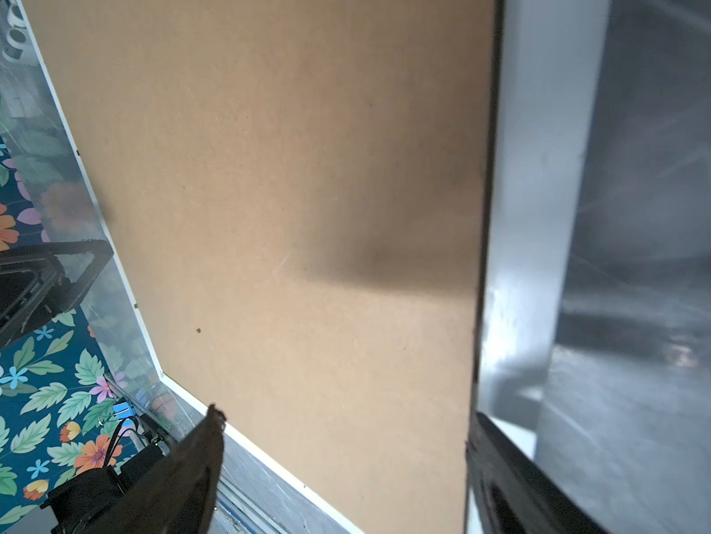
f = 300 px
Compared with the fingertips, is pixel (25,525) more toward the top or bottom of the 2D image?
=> bottom
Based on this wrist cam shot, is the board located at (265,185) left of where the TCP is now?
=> yep
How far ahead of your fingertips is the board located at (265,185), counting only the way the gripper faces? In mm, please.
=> 76 mm
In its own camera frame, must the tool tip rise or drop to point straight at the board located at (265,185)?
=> up
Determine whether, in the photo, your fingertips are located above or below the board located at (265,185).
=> below
